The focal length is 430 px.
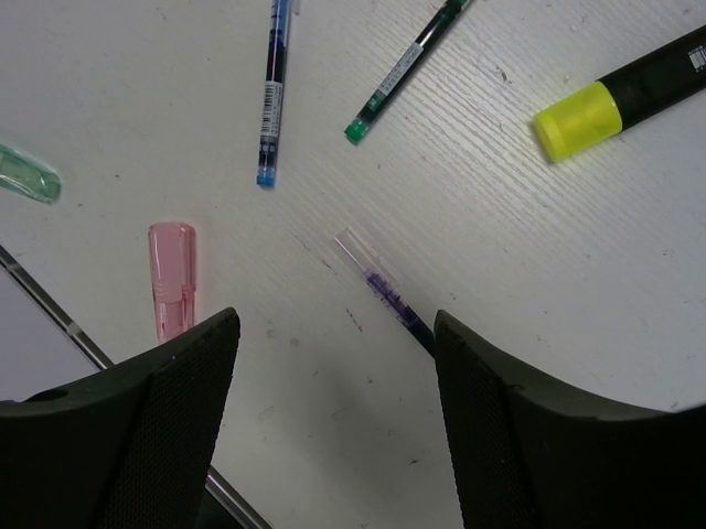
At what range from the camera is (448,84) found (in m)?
0.227

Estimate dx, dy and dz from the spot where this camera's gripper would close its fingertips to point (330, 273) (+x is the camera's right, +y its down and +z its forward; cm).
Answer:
(-0.7, -1.5, 10.4)

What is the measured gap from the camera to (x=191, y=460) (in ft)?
0.347

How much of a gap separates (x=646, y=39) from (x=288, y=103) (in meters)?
0.184

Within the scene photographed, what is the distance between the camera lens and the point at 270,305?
26.4cm

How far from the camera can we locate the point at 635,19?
0.206 metres

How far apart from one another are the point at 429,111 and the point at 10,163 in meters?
0.275

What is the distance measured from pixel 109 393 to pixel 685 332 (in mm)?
255

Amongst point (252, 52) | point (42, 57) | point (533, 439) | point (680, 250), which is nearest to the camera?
point (533, 439)

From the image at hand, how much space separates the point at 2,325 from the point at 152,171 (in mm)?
168

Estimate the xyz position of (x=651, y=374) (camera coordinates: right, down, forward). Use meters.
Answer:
(0.156, 0.054, 0.223)

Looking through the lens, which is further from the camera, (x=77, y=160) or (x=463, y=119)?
(x=77, y=160)

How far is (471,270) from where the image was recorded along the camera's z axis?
0.236 m

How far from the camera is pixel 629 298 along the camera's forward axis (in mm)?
221

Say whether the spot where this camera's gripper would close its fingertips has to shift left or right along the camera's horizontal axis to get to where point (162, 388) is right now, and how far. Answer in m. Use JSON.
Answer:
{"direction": "left", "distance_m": 0.034}

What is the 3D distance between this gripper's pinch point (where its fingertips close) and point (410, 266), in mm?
103

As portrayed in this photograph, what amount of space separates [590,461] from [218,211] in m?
0.247

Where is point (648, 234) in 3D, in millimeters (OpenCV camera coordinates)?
(149, -19, 216)

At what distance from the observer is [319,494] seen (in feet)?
0.894

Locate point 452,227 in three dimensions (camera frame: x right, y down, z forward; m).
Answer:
(0.054, -0.024, 0.236)

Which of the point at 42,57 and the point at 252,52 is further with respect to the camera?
the point at 42,57

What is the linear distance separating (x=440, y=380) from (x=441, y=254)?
0.371ft

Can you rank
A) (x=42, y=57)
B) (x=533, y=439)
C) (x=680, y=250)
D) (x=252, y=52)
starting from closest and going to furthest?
(x=533, y=439)
(x=680, y=250)
(x=252, y=52)
(x=42, y=57)

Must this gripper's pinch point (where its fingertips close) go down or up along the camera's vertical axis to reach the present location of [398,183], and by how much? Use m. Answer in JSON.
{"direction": "up", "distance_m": 0.065}

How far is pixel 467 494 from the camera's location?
0.346 ft

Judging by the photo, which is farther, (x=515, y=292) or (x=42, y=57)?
(x=42, y=57)

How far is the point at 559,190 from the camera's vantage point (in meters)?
0.222
